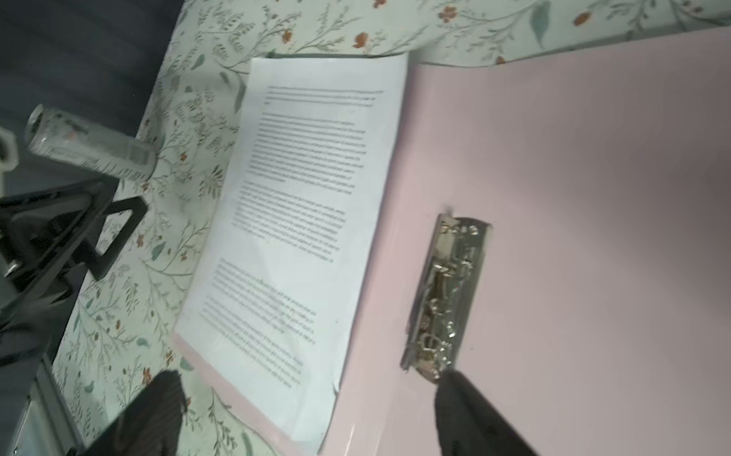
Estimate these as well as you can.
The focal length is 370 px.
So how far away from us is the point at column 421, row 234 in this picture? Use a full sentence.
The range from the camera to the point at column 421, row 234 is 27.5 centimetres.

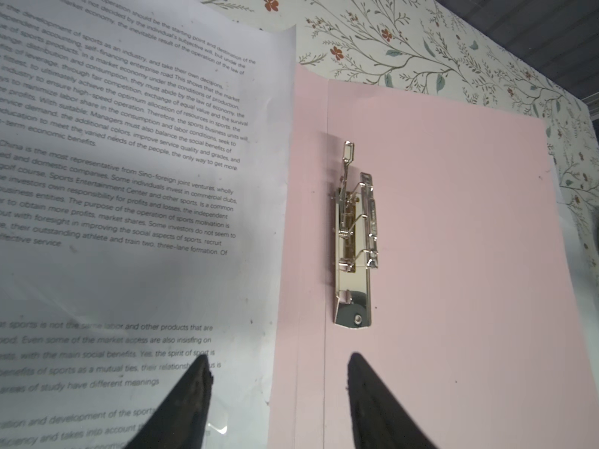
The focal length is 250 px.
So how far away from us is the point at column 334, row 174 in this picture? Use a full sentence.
The range from the camera to the point at column 334, row 174 is 21.2 centimetres.

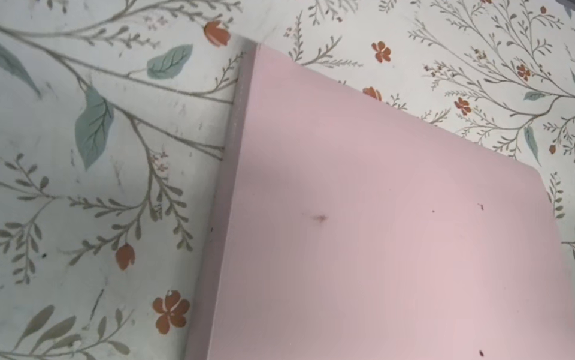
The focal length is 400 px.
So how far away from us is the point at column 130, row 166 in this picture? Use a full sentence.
The range from the camera to the point at column 130, row 166 is 20.5 centimetres.

